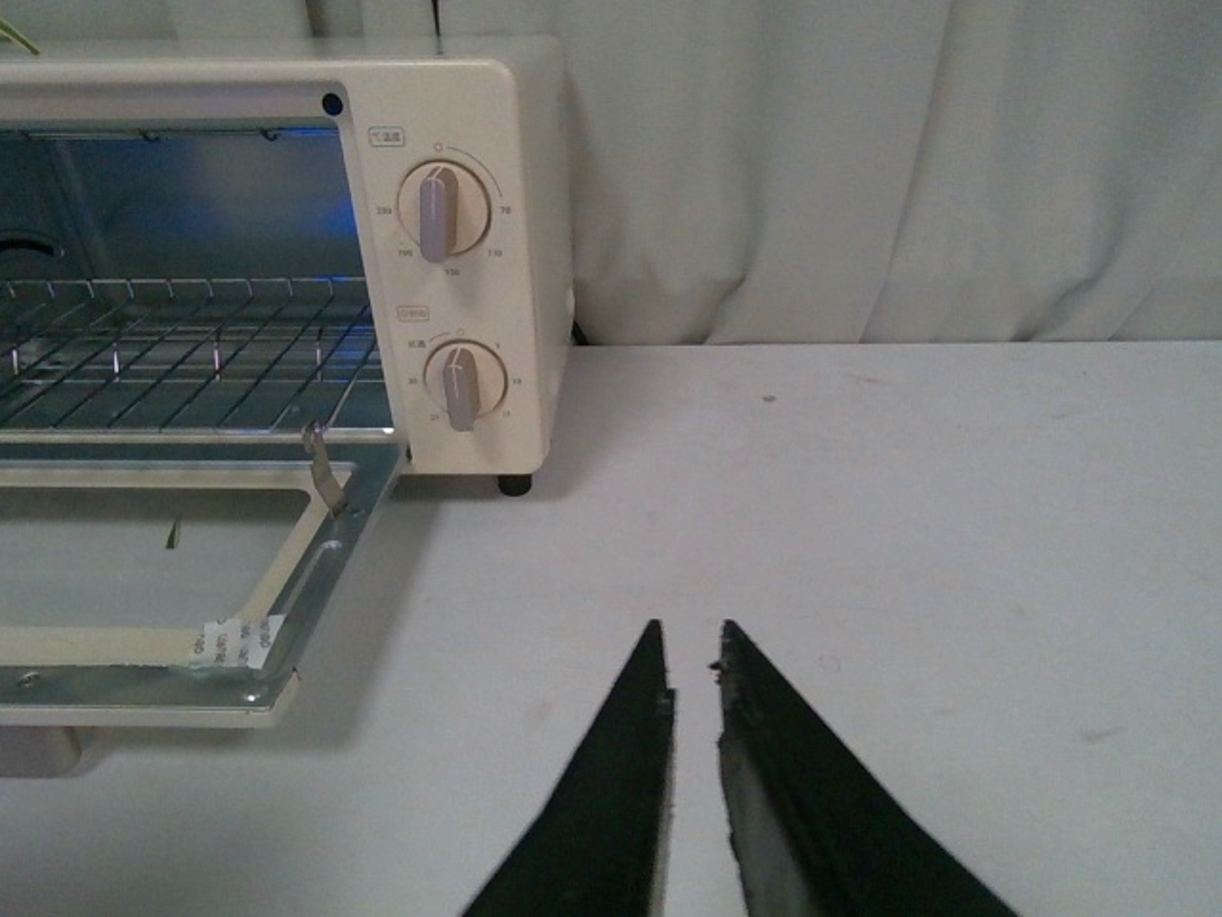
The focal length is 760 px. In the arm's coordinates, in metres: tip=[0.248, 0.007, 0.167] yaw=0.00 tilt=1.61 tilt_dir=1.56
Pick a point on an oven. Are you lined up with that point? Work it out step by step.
Oven: at (524, 230)
Where the gripper would land if lowered straight down: below the picture
Error right in the picture ~ -0.042 m
Error up in the picture ~ 0.234 m
Picture right, in the arm's axes = (cos(yaw), sin(yaw)) = (cos(0.00), sin(0.00)) = (1.000, 0.000)
Picture up, in the arm's axes = (-sin(yaw), cos(yaw)) = (0.000, 1.000)
Move = error right * picture right + error up * picture up = -0.042 * (1.000, 0.000) + 0.234 * (0.000, 1.000) = (-0.042, 0.234) m
Target = tip + move = (0.248, 0.007) + (-0.042, 0.234) = (0.206, 0.241) m
Distance to move = sqrt((-0.042)**2 + 0.234**2) = 0.238 m
Lined up (within 0.02 m)? 0.238 >= 0.02, so no
